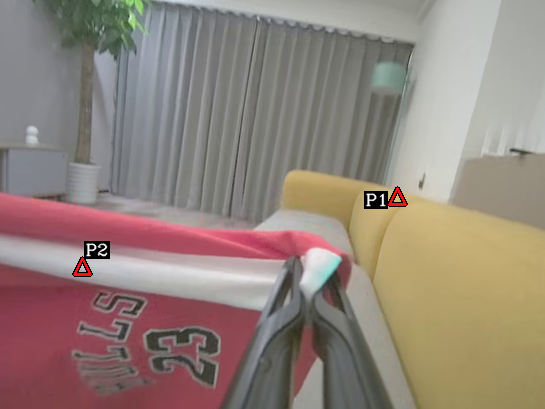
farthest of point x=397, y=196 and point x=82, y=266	Point x=397, y=196
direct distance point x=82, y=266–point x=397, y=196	153 cm
